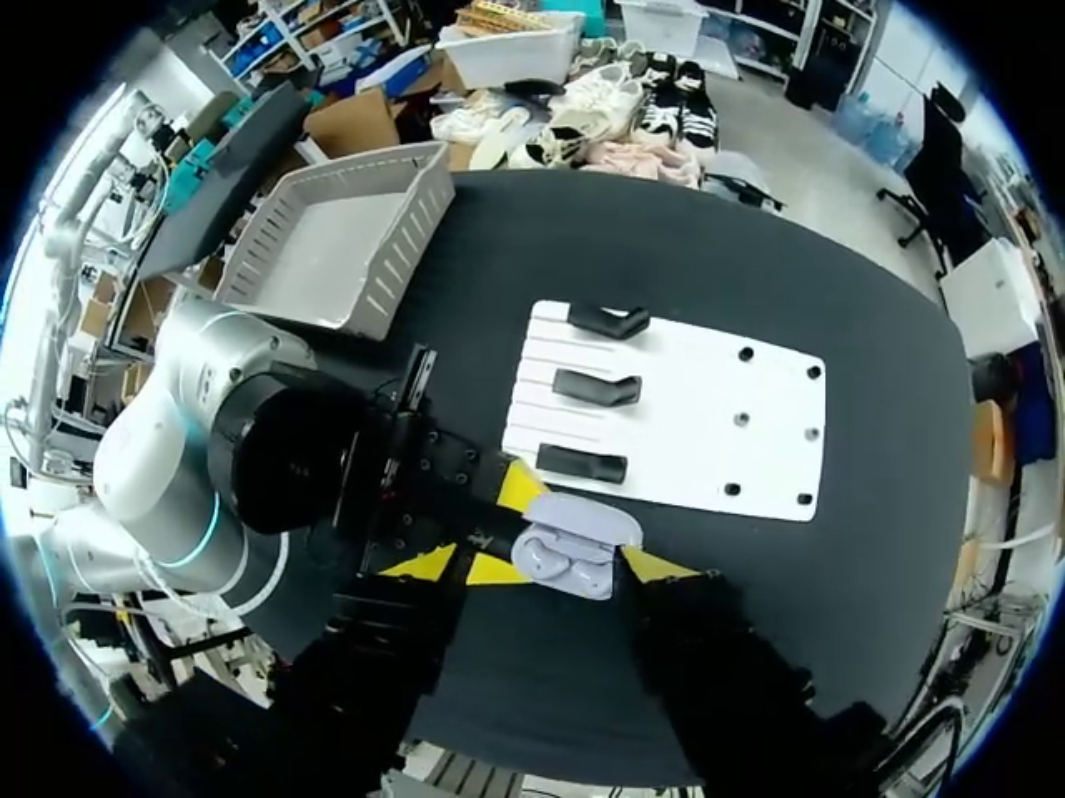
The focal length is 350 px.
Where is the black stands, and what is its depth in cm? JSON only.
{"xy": [598, 386], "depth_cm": 27.3}
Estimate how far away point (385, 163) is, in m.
0.332
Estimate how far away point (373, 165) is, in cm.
33.5
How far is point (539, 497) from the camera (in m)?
0.132
